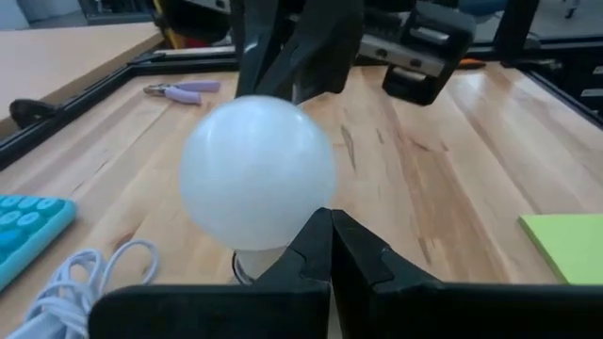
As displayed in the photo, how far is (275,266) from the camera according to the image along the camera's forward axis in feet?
0.214

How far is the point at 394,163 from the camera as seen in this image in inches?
13.06

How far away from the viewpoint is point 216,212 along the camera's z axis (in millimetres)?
110

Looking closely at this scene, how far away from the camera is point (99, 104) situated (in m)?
0.514

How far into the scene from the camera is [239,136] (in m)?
0.109

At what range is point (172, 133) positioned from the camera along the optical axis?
16.48 inches

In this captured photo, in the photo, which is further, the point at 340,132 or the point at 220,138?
the point at 340,132

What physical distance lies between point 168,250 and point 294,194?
0.193 m

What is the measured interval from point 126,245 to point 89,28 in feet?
3.620

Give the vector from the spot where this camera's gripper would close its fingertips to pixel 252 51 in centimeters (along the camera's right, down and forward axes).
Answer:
(-3.5, -7.8, 3.8)

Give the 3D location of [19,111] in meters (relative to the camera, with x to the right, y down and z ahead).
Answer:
(-0.423, -0.091, 0.449)

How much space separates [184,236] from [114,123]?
0.290 m

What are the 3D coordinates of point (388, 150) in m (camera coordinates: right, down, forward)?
(0.098, -0.026, 0.352)

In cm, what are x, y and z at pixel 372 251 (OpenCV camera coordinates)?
(1.6, 1.9, 7.2)

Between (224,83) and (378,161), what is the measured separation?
34.5cm

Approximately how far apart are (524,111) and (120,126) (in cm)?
56.5

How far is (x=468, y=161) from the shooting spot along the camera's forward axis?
326 mm

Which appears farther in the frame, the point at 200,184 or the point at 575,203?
the point at 575,203

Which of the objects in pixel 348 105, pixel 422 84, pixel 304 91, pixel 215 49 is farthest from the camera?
pixel 215 49

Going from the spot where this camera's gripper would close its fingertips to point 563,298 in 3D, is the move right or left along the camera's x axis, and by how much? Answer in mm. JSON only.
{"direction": "right", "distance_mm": 21}

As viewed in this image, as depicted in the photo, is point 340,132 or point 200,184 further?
point 340,132

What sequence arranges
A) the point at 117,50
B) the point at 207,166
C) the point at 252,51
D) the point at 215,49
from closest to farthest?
1. the point at 207,166
2. the point at 252,51
3. the point at 215,49
4. the point at 117,50

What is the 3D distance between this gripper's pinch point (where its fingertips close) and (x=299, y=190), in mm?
17

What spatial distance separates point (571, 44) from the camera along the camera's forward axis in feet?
1.761

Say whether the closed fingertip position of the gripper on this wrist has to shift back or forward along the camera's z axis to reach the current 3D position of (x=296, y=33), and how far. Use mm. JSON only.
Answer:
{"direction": "forward", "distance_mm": 42}

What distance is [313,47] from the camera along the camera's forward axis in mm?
149

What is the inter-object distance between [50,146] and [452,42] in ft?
1.625
